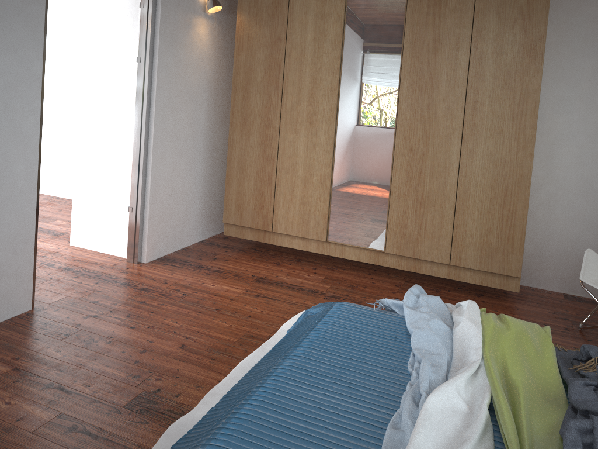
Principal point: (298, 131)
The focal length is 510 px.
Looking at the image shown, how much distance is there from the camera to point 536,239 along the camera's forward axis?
375 cm

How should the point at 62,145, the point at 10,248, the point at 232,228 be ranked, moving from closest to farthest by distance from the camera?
the point at 10,248 → the point at 232,228 → the point at 62,145

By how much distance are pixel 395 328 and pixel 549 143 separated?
2197 millimetres

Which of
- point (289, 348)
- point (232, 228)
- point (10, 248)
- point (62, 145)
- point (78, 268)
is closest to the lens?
point (289, 348)

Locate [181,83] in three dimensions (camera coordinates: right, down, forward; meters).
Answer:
(-0.89, -0.37, 3.84)

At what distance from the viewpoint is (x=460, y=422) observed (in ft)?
4.88

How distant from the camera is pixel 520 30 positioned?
321 cm

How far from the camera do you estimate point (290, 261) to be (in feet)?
13.0

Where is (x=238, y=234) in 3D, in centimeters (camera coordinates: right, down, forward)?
(-48, 81, 406)

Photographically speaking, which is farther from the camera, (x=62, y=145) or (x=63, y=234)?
(x=62, y=145)

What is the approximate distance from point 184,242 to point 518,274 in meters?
2.46

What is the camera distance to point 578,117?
3626 mm

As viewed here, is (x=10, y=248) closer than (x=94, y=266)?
Yes

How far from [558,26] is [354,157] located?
174 cm

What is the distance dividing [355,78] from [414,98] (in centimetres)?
44

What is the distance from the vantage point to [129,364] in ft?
7.55

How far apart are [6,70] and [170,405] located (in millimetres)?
1736

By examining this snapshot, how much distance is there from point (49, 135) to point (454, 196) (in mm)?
4358

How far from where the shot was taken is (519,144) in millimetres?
3228

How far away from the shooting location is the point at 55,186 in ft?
18.2

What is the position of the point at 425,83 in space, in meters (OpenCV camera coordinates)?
(0.85, -0.32, 3.44)

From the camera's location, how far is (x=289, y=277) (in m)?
3.57

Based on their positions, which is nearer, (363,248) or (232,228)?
(363,248)
